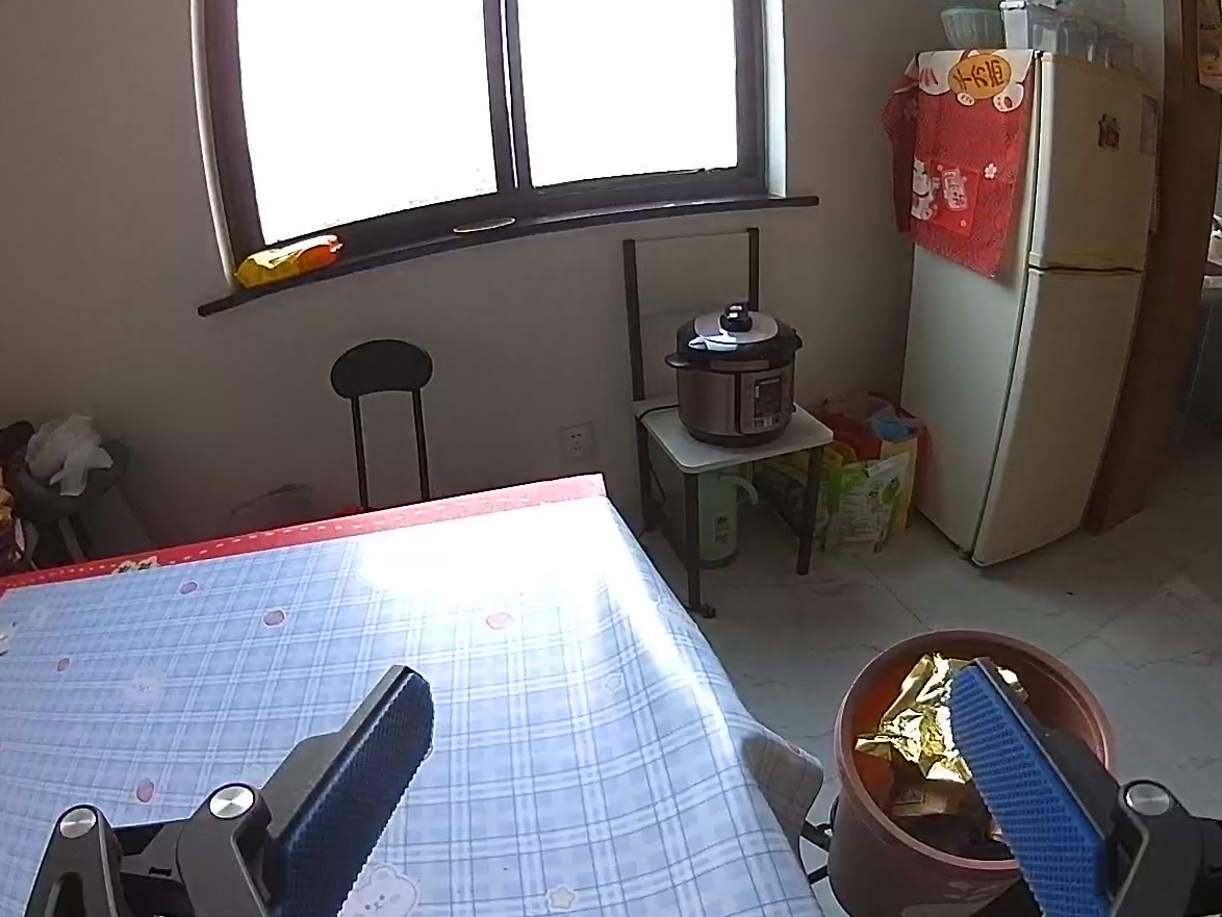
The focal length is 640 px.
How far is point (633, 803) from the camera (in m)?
0.409
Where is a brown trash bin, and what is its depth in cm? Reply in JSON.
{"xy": [900, 887], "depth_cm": 45.1}
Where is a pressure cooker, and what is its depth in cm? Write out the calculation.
Pixel: (733, 356)
Endpoints: (722, 444), (740, 303)
Size in the image = sqrt((740 - 722)^2 + (444 - 303)^2) = 142 px
Actual size: about 31.9 cm
Distance = focal length * actual size / size in the image = 640 * 31.9 / 142 = 143.8 cm
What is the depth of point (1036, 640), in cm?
143.4
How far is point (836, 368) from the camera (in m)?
1.884
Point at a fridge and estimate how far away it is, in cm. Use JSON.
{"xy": [1016, 361], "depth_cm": 135.6}
